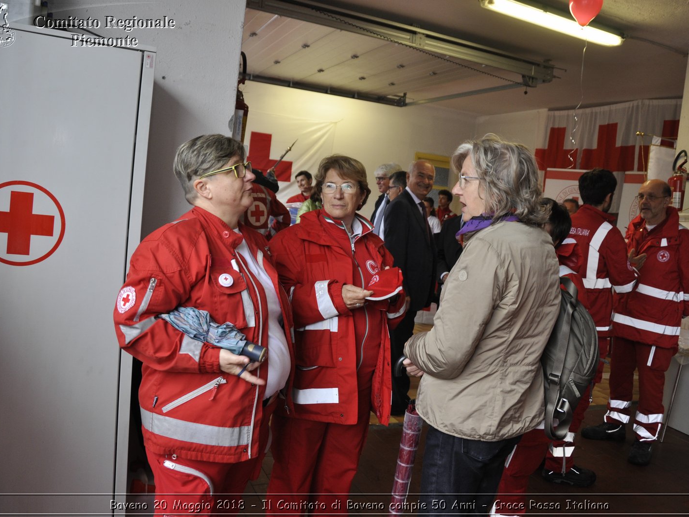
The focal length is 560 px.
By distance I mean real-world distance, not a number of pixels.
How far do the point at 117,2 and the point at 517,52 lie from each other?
17.3 feet

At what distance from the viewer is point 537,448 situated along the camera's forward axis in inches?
82.9

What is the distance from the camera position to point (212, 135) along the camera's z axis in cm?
168

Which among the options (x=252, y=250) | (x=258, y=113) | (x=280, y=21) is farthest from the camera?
(x=258, y=113)

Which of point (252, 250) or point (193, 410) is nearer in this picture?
point (193, 410)

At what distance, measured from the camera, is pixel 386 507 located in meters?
2.66

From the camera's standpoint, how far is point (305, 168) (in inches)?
358

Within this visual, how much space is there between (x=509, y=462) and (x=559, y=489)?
3.58 ft

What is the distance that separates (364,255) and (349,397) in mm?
534

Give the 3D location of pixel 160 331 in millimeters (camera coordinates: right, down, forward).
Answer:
(-476, 190, 1452)

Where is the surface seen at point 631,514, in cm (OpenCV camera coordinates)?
(145, 129, 277)

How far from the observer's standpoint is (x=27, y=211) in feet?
6.07

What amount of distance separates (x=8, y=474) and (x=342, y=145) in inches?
318

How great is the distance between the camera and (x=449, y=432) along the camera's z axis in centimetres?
155

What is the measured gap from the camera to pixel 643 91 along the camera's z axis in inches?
275

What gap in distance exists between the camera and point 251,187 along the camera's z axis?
171 centimetres

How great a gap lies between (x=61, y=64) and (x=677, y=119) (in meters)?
7.34

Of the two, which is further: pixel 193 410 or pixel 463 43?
pixel 463 43

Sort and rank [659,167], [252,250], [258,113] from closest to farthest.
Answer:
[252,250] < [659,167] < [258,113]

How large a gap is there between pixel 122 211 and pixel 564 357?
153 cm

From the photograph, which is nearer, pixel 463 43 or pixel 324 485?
pixel 324 485

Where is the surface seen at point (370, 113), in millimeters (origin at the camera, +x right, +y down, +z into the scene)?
(457, -2515, 9608)

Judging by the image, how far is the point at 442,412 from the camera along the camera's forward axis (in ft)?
5.14
